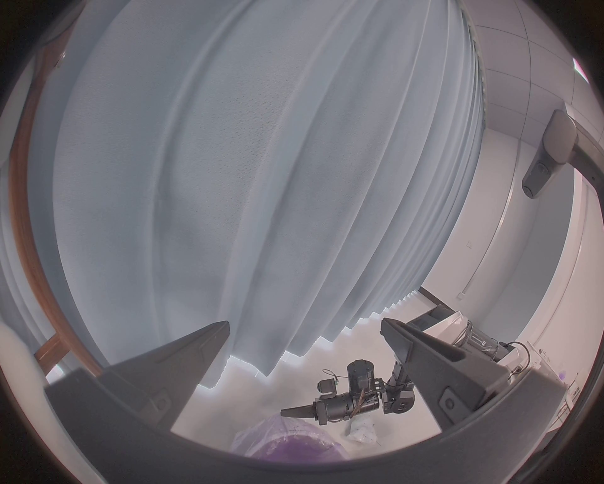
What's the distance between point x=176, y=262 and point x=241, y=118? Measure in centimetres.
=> 22.9 centimetres.
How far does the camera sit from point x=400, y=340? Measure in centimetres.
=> 6.8 centimetres.
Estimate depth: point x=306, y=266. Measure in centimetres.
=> 34.4 centimetres.
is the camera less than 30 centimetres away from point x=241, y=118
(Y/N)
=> Y.
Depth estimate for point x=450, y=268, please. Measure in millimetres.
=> 1706 millimetres.
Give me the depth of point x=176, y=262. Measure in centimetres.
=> 22.3 centimetres.
